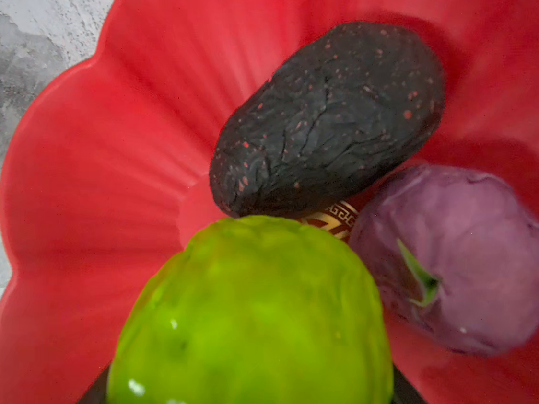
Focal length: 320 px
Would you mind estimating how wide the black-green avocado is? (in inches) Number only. 1.9
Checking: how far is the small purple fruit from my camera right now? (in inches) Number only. 3.5
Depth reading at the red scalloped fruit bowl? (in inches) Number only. 5.5
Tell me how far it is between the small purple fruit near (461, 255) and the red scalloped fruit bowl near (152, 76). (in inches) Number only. 5.1
